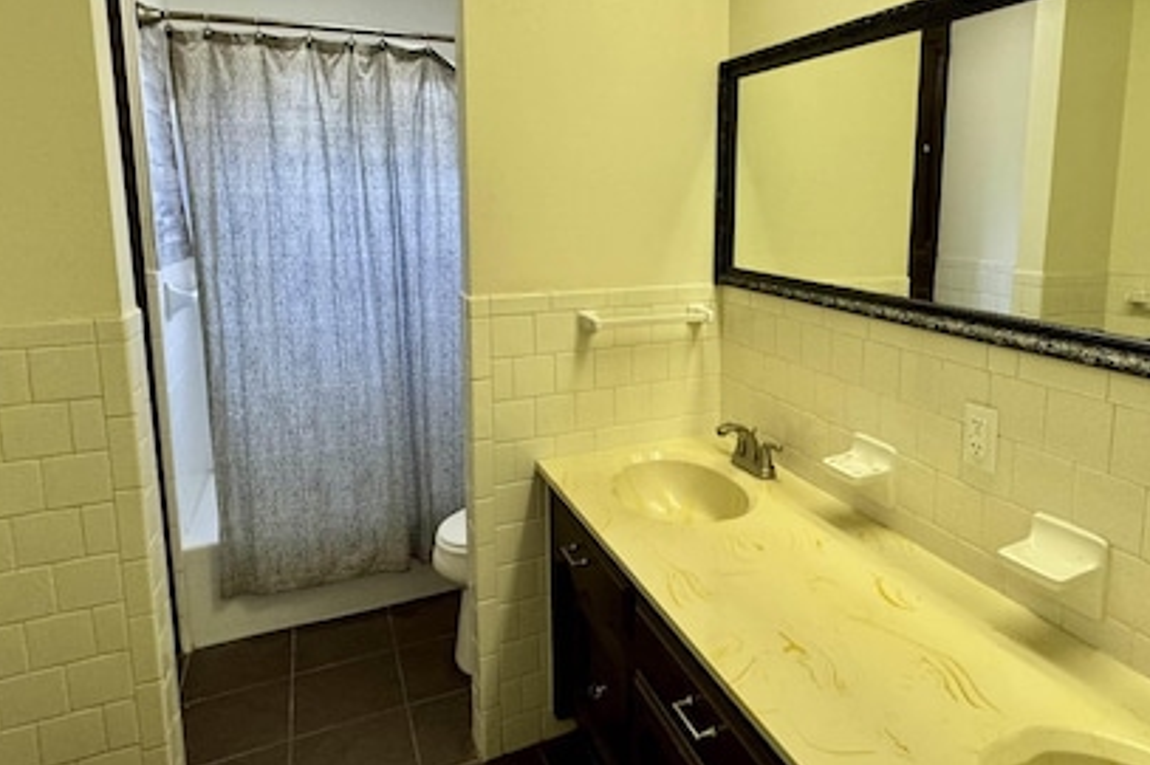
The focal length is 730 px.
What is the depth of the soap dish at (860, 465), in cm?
153.2
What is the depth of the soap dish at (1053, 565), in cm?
113.5
